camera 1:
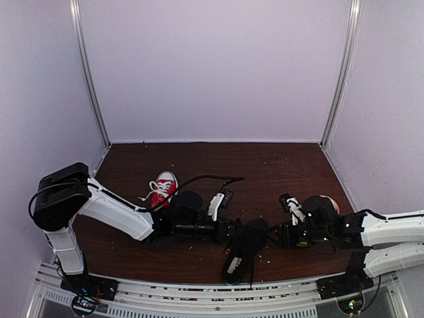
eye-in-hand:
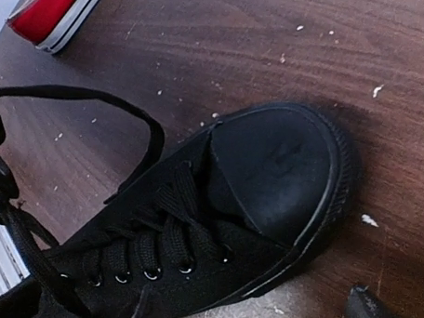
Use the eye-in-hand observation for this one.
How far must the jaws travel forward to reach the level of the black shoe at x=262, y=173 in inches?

1.8 inches

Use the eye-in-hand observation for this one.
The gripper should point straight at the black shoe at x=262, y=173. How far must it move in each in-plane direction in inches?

Right: 0.2 inches / up: 0.9 inches

